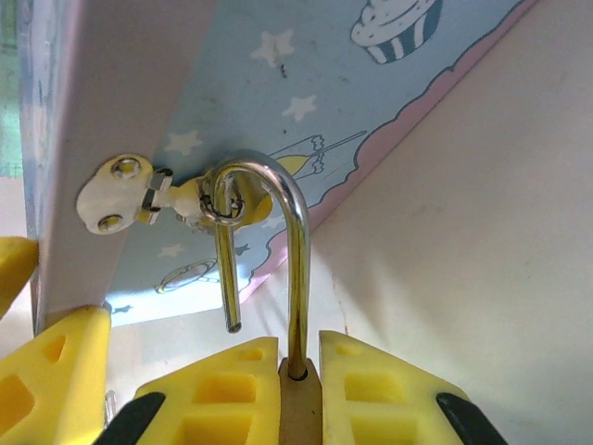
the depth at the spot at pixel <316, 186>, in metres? around 0.090 m
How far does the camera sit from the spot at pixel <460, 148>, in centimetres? around 7.9 cm
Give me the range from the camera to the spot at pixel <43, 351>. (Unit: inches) around 3.5 in
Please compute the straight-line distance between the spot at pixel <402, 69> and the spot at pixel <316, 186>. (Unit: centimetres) around 3.4 cm
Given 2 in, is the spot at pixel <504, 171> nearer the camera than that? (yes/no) no
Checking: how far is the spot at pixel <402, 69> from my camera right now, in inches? around 2.6 in
